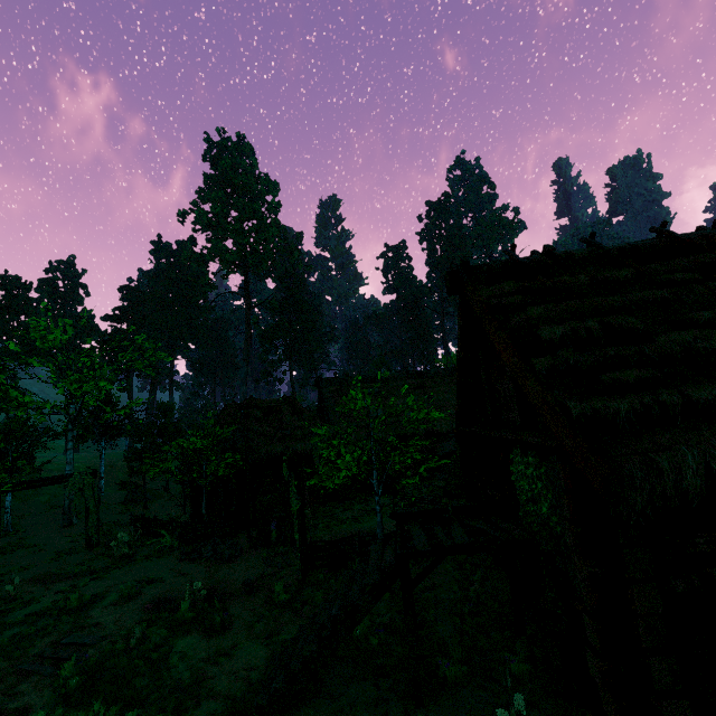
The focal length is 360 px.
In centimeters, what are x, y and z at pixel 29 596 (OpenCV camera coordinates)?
(-1088, 791, 1186)

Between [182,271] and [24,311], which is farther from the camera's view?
[182,271]

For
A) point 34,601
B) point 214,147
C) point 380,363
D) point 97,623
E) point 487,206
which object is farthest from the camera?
point 487,206

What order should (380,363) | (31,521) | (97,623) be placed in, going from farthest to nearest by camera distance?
(380,363) → (31,521) → (97,623)

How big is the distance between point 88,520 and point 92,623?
10.4m

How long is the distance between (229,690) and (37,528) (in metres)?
24.8

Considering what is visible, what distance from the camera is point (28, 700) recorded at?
21.7 feet

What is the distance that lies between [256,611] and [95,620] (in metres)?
4.41

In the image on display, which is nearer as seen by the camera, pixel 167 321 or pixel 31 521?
pixel 31 521

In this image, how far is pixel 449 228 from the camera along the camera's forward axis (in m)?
66.5

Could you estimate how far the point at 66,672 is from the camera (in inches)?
265

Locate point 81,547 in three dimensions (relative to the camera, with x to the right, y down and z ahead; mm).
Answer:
(-13523, 9261, 17484)

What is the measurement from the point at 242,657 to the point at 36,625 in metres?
6.83

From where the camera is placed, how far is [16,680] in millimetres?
7258

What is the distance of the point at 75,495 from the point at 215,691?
15565 mm

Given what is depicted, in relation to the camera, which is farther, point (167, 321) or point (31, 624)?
point (167, 321)

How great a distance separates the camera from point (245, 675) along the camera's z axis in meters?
6.54

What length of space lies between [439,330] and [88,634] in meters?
65.3

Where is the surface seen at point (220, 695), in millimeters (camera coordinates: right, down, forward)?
(-2364, 5819, 6176)

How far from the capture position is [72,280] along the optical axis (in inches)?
2277

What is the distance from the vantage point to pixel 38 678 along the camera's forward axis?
7246mm

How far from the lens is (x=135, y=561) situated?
45.8 feet

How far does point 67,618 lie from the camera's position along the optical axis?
32.1 feet
